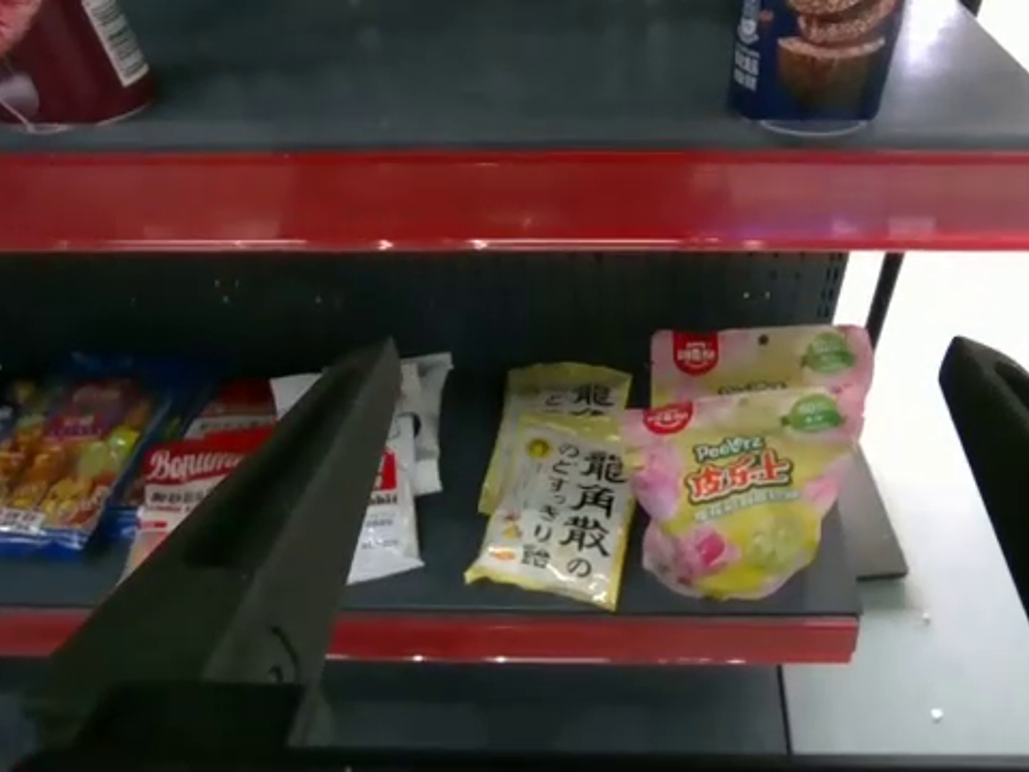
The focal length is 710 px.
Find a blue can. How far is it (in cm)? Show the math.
Pixel: (813, 52)
Endpoints: (732, 68), (888, 68)
Apparent size = 888 − 732 = 156 px
True size ≈ 6.1 cm
Distance = focal length × true size / apparent size = 710 × 6.1 / 156 = 27.8 cm
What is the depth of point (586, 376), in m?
0.769
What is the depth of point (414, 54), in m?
0.368
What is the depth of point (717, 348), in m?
0.541
